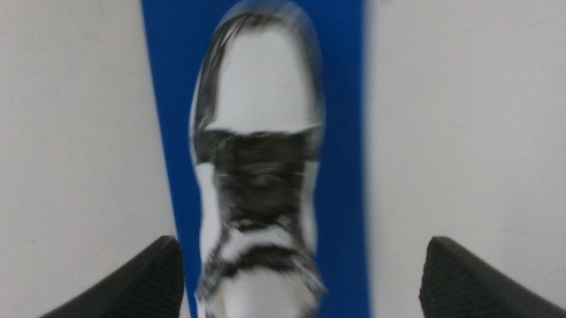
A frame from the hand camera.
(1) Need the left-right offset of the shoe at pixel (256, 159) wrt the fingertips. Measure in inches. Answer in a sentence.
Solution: The TCP must translate sideways to align with the shoe at pixel (256, 159), by 0.7 in left.
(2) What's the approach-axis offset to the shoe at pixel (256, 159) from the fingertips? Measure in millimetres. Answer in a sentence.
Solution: Only counting the approach direction, the shoe at pixel (256, 159) is forward of the fingertip plane by 50 mm.
